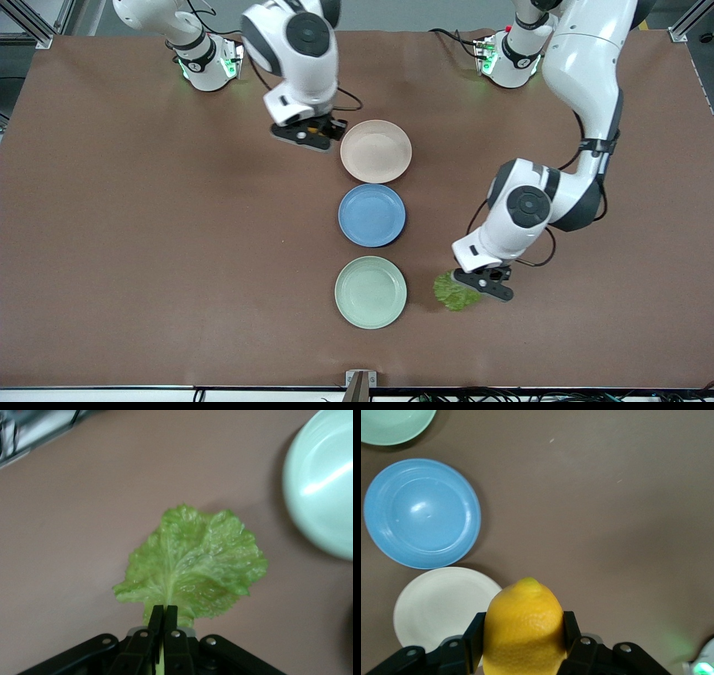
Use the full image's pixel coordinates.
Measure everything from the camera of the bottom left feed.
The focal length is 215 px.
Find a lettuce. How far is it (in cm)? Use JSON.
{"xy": [193, 566], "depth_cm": 17.8}
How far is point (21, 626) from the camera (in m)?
0.320
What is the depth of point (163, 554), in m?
0.183
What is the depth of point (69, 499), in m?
0.306
